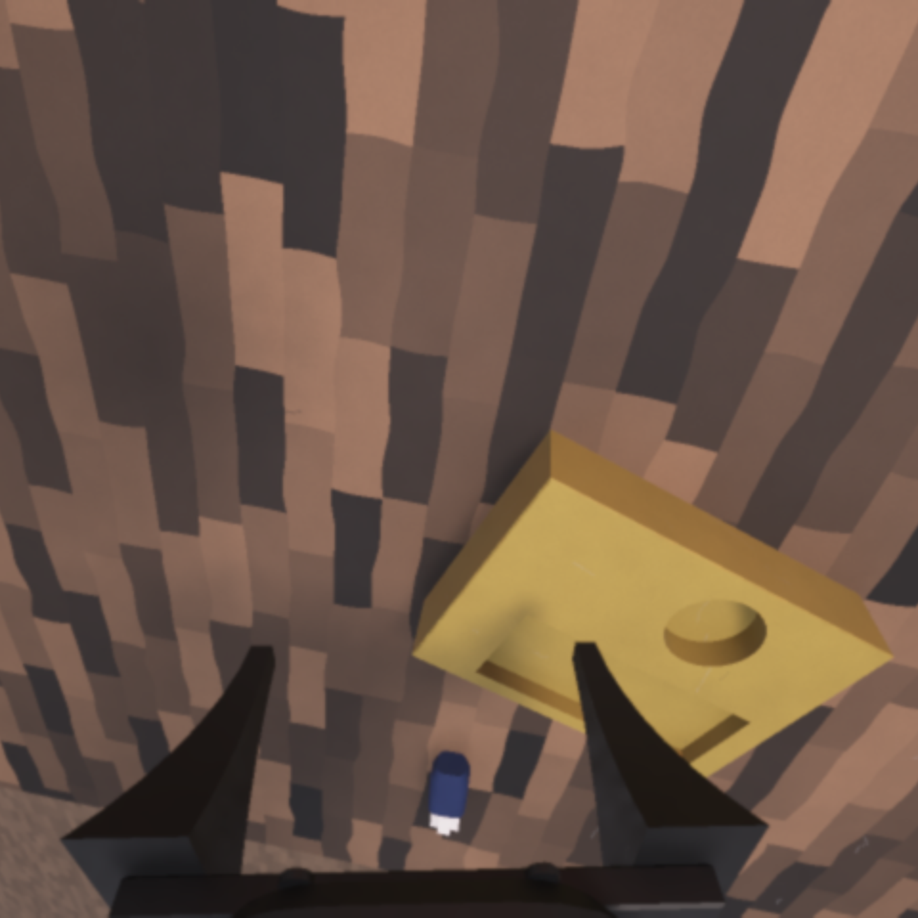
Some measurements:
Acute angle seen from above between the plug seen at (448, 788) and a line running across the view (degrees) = 86°
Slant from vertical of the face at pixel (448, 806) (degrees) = 88°
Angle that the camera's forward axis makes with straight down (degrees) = 34°
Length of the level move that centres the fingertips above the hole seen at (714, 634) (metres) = 0.074 m
